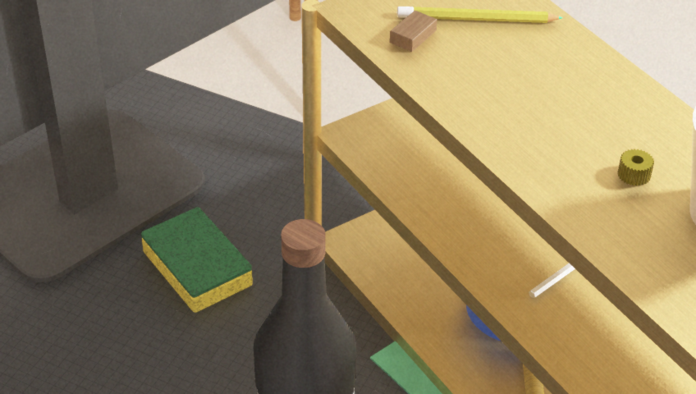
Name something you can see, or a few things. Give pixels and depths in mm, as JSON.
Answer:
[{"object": "sponge", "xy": [197, 258], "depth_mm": 1265}, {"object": "pencil", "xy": [480, 14], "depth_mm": 1096}]

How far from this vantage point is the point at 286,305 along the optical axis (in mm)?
934

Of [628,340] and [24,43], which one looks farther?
[24,43]

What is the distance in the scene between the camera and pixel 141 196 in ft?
4.44

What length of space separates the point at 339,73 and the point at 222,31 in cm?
31.6

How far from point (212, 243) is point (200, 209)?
49 mm

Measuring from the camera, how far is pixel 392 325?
3.999ft

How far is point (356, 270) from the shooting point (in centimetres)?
127.0

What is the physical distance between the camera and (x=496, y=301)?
3.467 ft

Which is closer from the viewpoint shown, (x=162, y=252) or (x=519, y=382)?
(x=519, y=382)

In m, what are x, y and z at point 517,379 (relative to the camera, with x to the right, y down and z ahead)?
(0.150, 0.161, 1.174)

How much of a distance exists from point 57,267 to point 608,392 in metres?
0.56

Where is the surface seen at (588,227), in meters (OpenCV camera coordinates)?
(0.167, 0.021, 0.923)

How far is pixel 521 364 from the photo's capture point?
1187 mm

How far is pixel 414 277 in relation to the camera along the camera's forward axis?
1.26m

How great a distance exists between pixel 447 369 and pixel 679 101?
12.69 inches

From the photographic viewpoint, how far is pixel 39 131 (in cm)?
144.1
